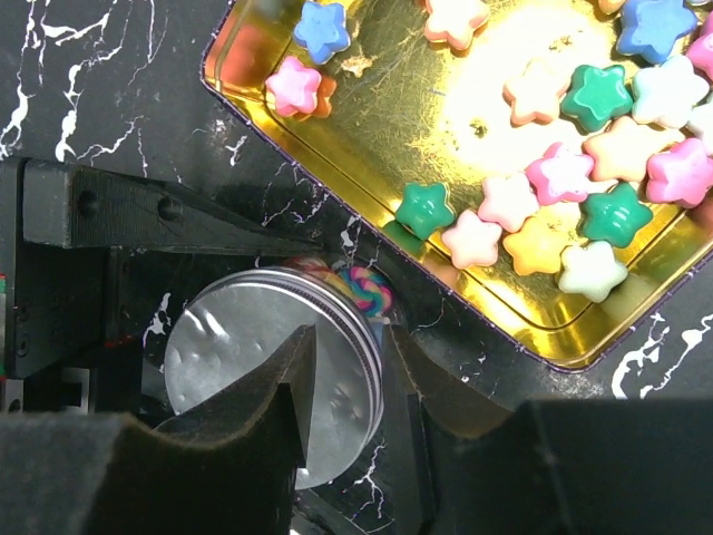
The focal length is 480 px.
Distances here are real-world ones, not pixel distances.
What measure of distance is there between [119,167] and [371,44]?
0.481 ft

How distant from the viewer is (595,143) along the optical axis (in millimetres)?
175

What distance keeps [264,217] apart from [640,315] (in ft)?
0.535

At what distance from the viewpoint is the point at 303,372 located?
0.116m

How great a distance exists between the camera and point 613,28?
17.8 cm

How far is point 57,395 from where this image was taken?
0.176m

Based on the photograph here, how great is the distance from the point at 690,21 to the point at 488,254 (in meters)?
0.102

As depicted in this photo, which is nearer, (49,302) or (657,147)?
(49,302)

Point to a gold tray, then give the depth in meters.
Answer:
(460, 112), 0.198 meters

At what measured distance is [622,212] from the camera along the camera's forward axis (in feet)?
0.579

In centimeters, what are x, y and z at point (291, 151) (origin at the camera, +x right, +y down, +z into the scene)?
(-2.4, -4.3, 18.1)

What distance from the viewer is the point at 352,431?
0.546 feet

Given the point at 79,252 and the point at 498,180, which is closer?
the point at 79,252

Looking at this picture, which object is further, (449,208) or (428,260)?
(449,208)

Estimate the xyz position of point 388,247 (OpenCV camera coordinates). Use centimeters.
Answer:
(1.4, -0.9, 22.1)

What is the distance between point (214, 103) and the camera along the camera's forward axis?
0.761 feet

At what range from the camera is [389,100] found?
0.673 ft

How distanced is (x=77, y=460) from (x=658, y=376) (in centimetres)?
22.3
